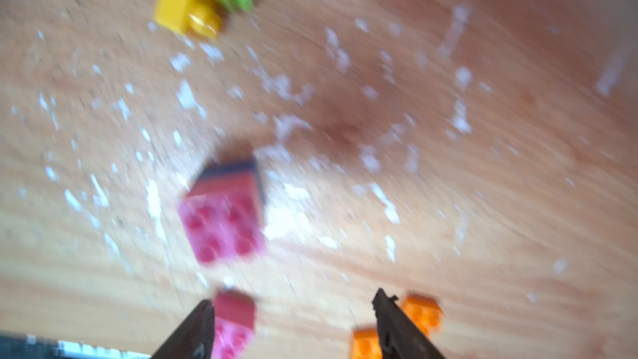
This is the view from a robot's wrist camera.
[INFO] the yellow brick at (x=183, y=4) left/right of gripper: left
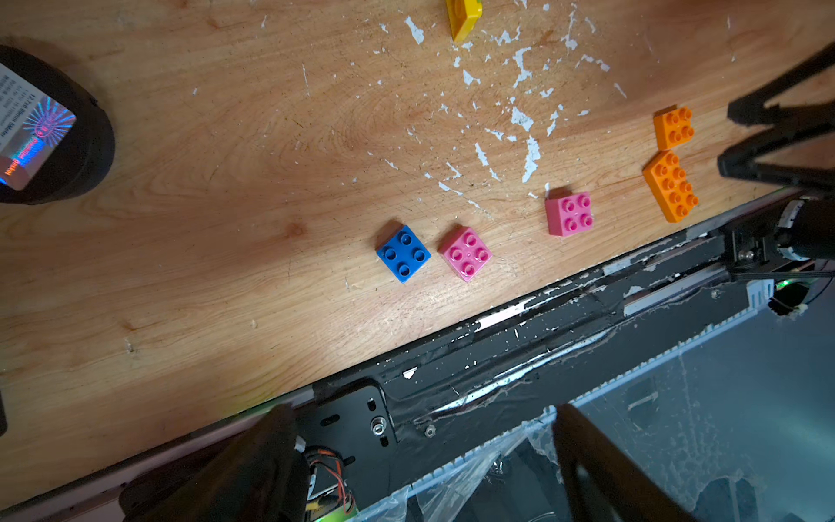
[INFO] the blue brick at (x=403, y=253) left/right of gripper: left
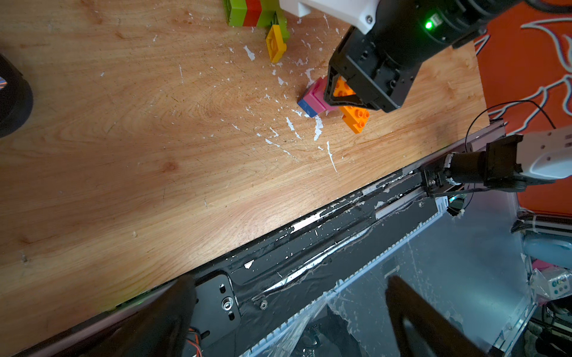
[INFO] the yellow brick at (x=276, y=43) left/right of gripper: left
